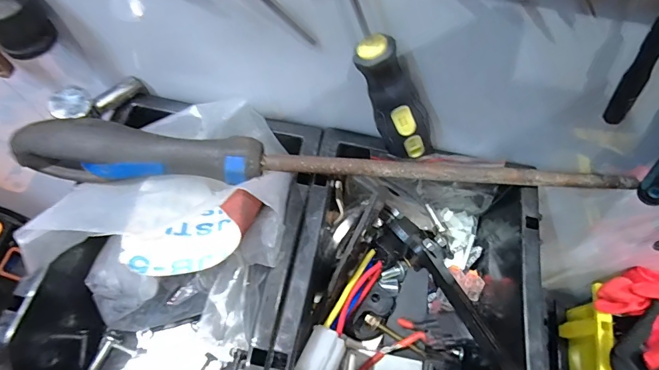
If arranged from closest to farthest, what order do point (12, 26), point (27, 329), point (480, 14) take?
point (480, 14), point (12, 26), point (27, 329)

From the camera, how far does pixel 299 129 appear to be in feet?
0.75

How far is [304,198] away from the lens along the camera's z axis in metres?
0.21

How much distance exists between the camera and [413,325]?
233 millimetres

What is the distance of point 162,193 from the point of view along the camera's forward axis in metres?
0.20

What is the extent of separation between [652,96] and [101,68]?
0.28 meters

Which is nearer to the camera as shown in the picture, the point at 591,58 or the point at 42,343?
the point at 591,58

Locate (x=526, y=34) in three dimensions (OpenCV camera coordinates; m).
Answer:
(0.076, -0.058, 0.153)

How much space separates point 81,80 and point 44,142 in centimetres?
7.5

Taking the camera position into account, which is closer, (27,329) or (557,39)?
(557,39)

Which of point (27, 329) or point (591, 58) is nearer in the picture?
point (591, 58)

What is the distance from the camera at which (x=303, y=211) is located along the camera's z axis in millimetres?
205

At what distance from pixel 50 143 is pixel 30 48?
50 millimetres

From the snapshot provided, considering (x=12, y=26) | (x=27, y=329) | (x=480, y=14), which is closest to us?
(x=480, y=14)

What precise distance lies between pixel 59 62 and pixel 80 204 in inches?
3.97

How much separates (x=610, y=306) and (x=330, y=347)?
25.1cm

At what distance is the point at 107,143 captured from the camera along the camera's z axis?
7.32 inches

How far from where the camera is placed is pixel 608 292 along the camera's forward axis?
0.31 meters

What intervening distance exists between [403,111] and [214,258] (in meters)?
0.10

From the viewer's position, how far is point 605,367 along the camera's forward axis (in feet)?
1.01

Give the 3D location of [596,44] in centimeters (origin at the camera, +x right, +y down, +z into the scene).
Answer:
(10.1, -5.3, 14.9)

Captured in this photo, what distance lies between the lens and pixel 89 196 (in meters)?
0.19

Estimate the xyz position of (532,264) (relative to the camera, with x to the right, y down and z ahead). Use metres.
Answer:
(0.100, 0.039, 0.195)
